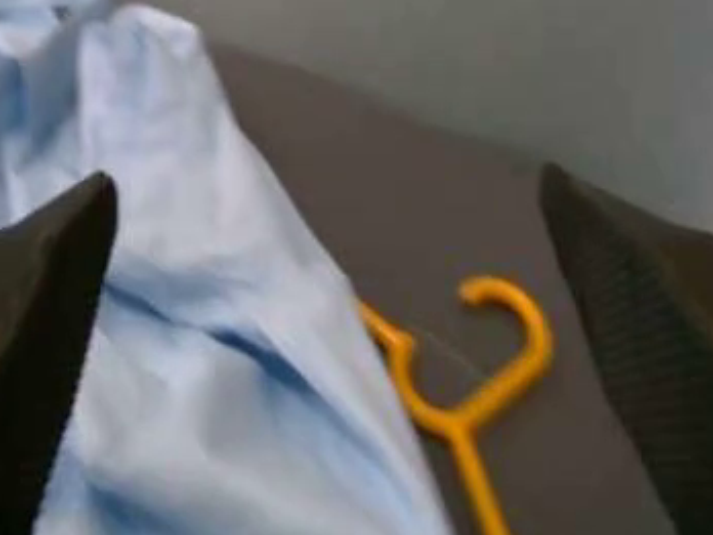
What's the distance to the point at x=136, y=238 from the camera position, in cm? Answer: Somewhere near 34.2 cm.
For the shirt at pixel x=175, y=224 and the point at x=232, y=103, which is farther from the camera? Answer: The point at x=232, y=103 is the more distant one.
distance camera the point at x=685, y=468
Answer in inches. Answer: I'd say 4.1 in.
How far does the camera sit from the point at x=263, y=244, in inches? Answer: I'd estimate 13.8 in.
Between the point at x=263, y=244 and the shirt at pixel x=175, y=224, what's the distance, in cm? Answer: My estimate is 4.9 cm.
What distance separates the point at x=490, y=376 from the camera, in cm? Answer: Somewhere near 42.7 cm.
